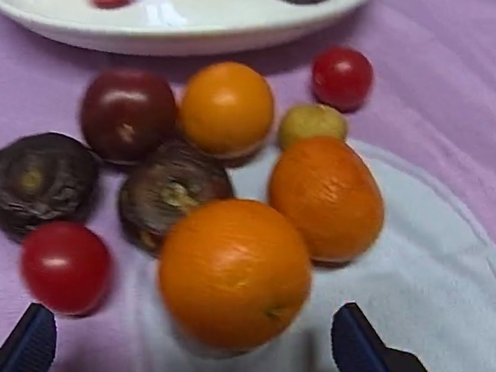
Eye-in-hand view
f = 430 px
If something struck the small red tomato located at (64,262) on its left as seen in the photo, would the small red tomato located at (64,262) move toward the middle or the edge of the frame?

The middle.

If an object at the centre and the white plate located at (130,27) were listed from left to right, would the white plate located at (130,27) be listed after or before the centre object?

Before.

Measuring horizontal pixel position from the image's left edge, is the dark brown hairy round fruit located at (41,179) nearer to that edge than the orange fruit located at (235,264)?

Yes.

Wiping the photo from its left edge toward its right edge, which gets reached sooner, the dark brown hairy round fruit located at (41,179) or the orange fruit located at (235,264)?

The dark brown hairy round fruit.

